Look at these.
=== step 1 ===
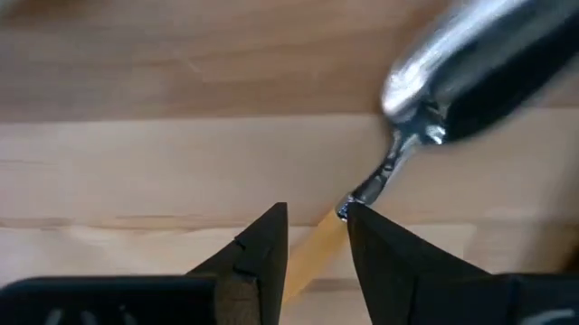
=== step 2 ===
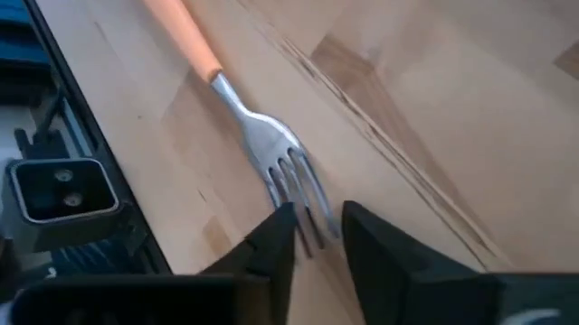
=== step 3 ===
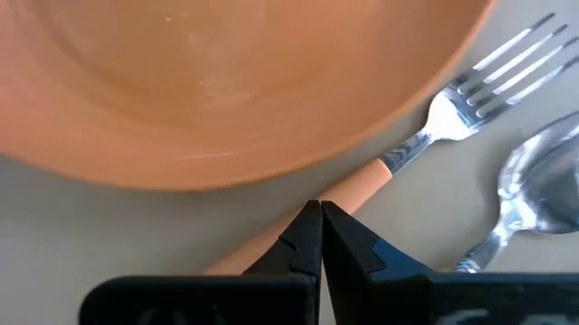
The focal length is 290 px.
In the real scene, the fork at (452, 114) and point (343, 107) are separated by 0.051 m, point to point.
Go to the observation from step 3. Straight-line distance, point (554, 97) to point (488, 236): 0.067 m.
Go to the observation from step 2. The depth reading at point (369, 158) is 0.101 m.
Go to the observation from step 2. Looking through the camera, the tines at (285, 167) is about 0.120 m away.
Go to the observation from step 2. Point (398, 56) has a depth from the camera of 0.095 m.
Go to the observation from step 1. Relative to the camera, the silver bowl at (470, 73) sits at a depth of 0.089 m.
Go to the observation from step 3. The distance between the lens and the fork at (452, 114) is 0.121 m.
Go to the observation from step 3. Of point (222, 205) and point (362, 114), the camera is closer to point (362, 114).
